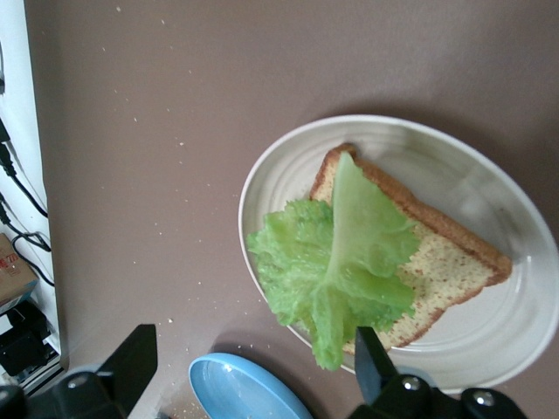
Q: If the robot pushed the lettuce leaf at <338, 248> sideways toward the bread slice at <455, 264>, would it push to the left or right, as seen by the camera?
A: right
Q: If the bread slice at <455, 264> must end up exactly halfway across the photo, which way does it travel, right or left?
A: left
